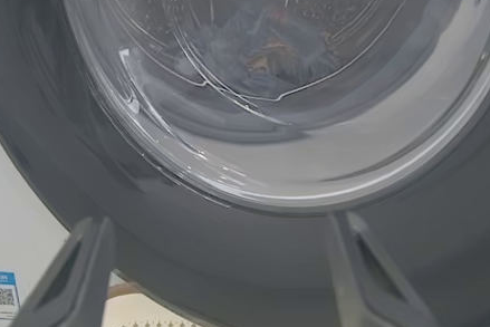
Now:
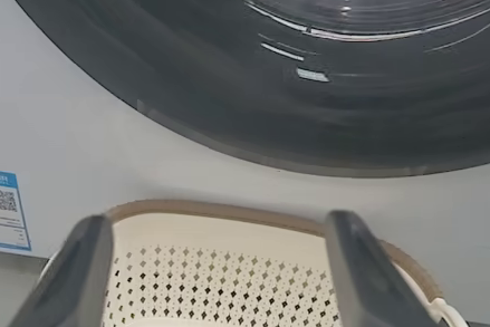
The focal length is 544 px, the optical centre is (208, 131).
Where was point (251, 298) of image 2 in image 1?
out of view
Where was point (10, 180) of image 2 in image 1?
[9, 278]
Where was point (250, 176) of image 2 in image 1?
hidden
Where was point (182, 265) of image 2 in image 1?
out of view
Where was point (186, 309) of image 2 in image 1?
out of view
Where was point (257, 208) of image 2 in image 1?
hidden
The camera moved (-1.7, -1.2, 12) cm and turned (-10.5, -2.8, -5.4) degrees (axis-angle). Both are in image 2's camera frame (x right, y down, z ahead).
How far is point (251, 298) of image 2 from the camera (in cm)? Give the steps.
Match in image 1: out of view, so can't triangulate
Depth by eye ≈ 47.2 cm
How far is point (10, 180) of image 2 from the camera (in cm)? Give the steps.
Match in image 1: (9, 278)
Lens distortion: small
With the camera's turn undone = (9, 278) rotated by (10.5, 2.8, 5.4) degrees = (36, 157)
Disparity in x = 36 − 10 = 26 px
Pixels from centre = 36 − 208 = -172 px
Depth = (focal length × move right − pixels from centre × move ahead) / disparity = (544 × (-1.7) − (-172) × 12) / 26 = (-924.8 − (-2064)) / 26 = 1139.2 / 26 = 43.8 cm
